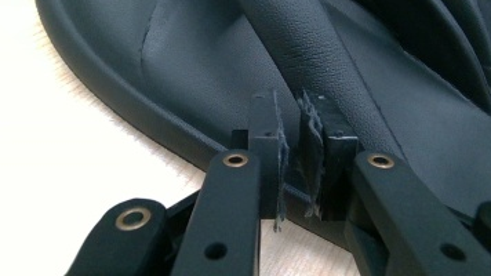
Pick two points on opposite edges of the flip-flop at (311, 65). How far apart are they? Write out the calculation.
Physical size ≈ 22.1 cm
Edges: (42, 15), (489, 99)
Size in pixels = √((489 − 42)² + (99 − 15)²) = 455 px
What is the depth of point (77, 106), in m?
0.123
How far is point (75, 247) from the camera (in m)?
0.107
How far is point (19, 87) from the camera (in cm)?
12.0
